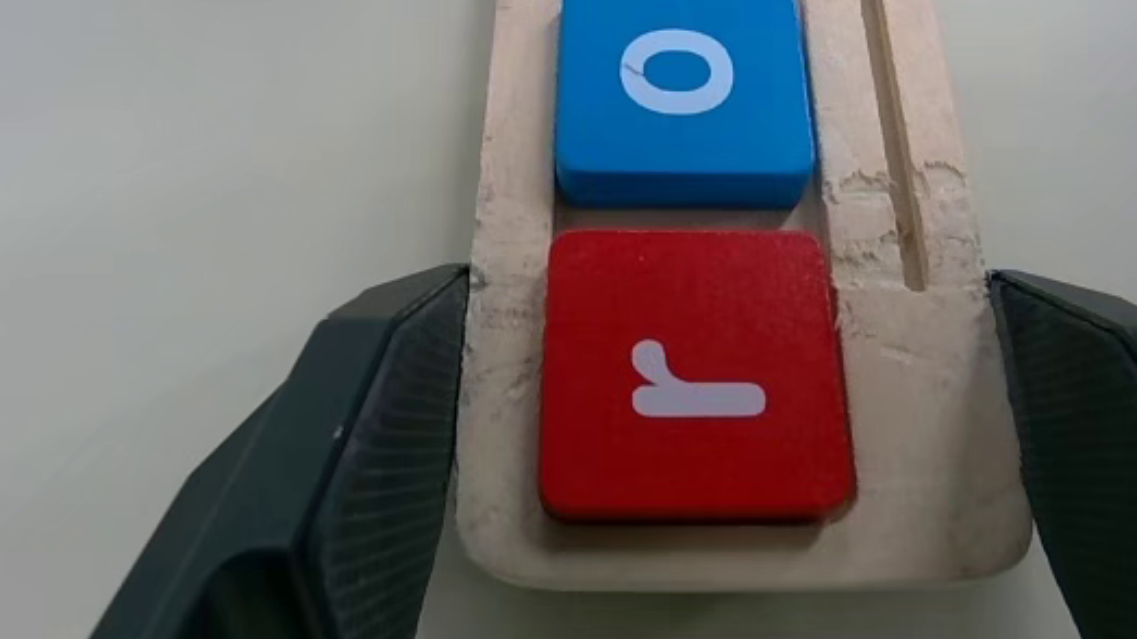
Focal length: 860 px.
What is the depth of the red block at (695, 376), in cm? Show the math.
Actual size ≈ 3.1 cm
Endpoints: (544, 376), (840, 376)
Size in pixels = 840 - 544 = 296 px
Distance = focal length × actual size / size in pixels = 860 × 3.1 / 296 = 9.0 cm
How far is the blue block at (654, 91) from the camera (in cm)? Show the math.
Actual size ≈ 3.1 cm
Endpoints: (558, 90), (807, 93)
Size in pixels = √((807 - 558)² + (93 - 90)²) = 249 px
Distance = focal length × actual size / size in pixels = 860 × 3.1 / 249 = 10.7 cm
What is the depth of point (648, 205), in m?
0.103
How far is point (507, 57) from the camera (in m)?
0.115
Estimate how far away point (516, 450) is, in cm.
9.0
